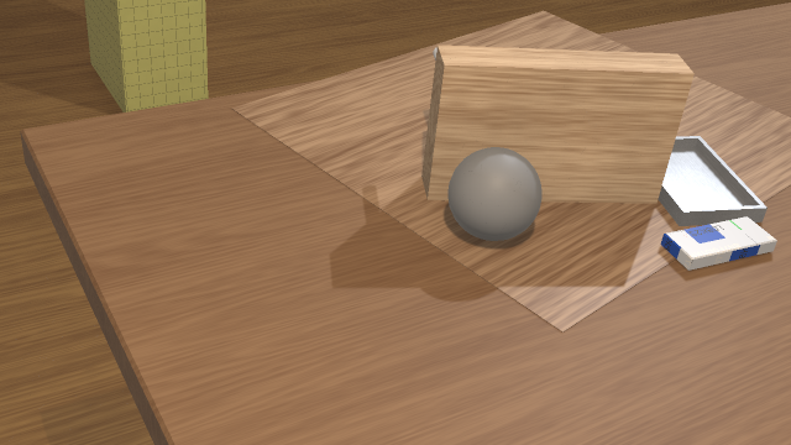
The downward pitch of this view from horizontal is 34°.
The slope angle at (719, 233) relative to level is 0°.
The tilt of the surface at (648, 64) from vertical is 90°.
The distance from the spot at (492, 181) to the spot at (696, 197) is 175 mm.
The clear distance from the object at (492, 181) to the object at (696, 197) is 102 mm.
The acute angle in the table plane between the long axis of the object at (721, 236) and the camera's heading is 63°.
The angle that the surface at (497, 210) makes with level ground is 78°.
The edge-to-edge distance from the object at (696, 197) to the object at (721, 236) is 5 mm.
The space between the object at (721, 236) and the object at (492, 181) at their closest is 83 mm.
